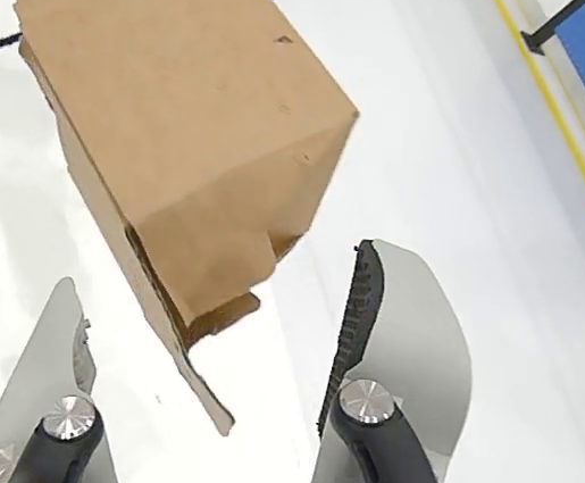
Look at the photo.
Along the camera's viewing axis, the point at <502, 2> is 3.00m out.
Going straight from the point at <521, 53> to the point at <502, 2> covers 0.35m.
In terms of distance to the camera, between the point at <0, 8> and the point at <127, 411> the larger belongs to the point at <0, 8>.
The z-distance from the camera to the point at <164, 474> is 0.44m.
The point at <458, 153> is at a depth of 2.15m.
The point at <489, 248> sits 2.00m from the camera.
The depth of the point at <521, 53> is 2.85m.
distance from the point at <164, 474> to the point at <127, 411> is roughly 0.06m
